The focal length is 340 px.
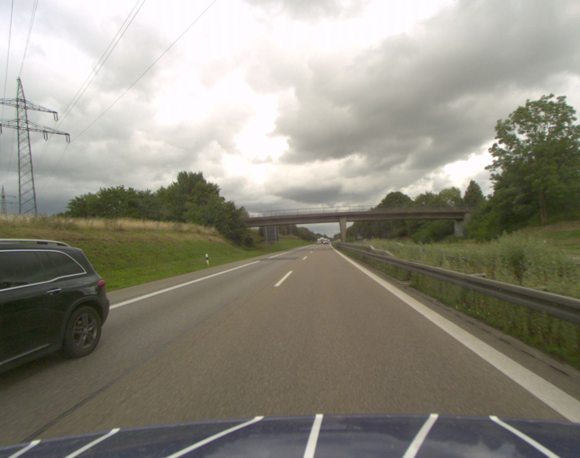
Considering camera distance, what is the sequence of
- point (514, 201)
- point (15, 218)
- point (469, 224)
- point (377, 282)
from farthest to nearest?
1. point (469, 224)
2. point (514, 201)
3. point (15, 218)
4. point (377, 282)

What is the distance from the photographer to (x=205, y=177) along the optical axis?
59.7 meters

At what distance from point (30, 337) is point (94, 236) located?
19.1 m

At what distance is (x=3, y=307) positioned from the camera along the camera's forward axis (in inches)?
154

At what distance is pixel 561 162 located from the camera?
33.1 m

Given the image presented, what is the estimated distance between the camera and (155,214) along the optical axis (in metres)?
60.6

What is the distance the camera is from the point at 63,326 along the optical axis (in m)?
4.58

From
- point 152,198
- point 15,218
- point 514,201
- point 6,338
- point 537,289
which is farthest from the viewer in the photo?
point 152,198

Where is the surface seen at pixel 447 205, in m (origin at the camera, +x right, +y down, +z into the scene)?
(35.42, -5.32, 73.11)

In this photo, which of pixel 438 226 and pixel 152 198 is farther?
pixel 438 226

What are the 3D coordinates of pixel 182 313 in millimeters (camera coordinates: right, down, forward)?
(-2595, 2088, 8541)

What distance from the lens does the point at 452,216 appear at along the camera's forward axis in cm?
6272

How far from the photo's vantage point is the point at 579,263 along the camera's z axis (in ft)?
19.3

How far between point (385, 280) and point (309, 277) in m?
3.60

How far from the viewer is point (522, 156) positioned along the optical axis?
30740 millimetres

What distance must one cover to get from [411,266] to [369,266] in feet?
27.0

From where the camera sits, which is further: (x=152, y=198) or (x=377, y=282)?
(x=152, y=198)

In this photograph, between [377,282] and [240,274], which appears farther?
[240,274]

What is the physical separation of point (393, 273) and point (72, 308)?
11.5 metres

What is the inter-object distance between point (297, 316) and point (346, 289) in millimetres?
4215

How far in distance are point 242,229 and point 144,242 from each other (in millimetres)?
32526

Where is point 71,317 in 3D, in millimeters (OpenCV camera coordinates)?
(-2854, 1179, 4718)

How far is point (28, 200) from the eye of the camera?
229 ft
